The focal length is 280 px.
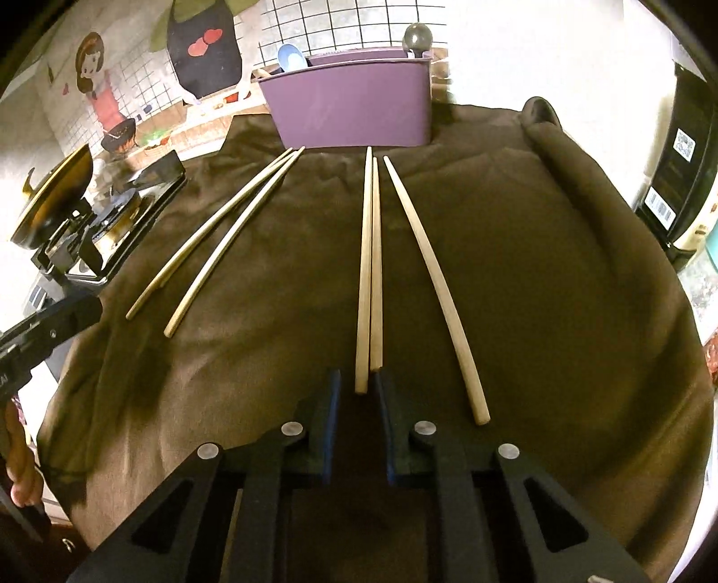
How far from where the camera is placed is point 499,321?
134 mm

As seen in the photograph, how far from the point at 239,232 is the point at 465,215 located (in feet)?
0.587

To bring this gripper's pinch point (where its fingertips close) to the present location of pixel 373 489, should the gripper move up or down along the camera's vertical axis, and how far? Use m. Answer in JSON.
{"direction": "down", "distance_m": 0.041}

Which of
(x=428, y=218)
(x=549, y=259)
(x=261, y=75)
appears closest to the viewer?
(x=549, y=259)

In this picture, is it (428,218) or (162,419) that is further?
(428,218)

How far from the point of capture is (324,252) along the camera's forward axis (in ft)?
0.594

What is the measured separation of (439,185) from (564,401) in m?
0.183

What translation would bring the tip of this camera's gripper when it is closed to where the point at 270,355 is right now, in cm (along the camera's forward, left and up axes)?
(1.2, 4.8, 0.9)

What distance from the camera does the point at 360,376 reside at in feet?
0.413

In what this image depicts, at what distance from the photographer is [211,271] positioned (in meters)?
0.189

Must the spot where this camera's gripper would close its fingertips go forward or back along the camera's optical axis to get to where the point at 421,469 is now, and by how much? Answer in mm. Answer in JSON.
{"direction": "back", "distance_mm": 65}

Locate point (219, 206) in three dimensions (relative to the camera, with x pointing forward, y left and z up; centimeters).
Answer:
(24.1, 13.9, 9.9)

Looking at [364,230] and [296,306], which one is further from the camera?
[364,230]

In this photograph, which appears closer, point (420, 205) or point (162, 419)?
point (162, 419)

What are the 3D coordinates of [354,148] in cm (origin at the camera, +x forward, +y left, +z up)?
(26.7, 0.4, 17.0)

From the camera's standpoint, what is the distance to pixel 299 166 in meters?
0.253

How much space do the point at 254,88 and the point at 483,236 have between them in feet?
1.470

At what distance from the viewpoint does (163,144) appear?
1.412ft

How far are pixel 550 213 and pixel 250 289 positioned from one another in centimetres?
23.5

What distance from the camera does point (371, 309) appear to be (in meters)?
0.147

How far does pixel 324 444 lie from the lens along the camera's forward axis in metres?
0.073

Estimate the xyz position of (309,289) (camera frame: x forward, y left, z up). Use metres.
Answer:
(0.164, 0.029, 0.009)

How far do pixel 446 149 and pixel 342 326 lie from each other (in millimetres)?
213

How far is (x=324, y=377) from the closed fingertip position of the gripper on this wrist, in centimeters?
1.8

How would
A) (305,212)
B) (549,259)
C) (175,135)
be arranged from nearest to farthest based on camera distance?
(549,259), (305,212), (175,135)

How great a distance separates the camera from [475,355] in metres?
0.126

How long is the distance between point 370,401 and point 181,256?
0.648 ft
